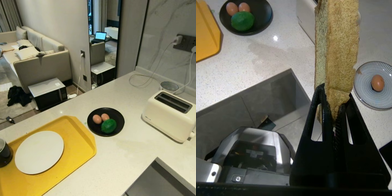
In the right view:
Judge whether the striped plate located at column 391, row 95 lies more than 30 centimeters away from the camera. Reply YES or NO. YES
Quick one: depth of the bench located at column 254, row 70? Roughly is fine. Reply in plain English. The distance from the camera to the bench located at column 254, row 70 is 65 centimeters.
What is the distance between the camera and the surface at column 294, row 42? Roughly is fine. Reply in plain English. In camera coordinates, the surface at column 294, row 42 has a depth of 69 centimeters.
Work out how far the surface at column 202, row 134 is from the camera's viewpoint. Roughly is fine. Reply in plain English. The scene depth at the surface at column 202, row 134 is 143 centimeters.
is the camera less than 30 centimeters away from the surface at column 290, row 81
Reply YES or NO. NO
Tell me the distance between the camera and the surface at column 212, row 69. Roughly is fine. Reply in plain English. The scene depth at the surface at column 212, row 69 is 66 centimeters.
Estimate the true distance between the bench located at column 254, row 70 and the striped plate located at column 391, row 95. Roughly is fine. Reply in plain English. Taking depth into account, the bench located at column 254, row 70 and the striped plate located at column 391, row 95 are 50 centimeters apart.
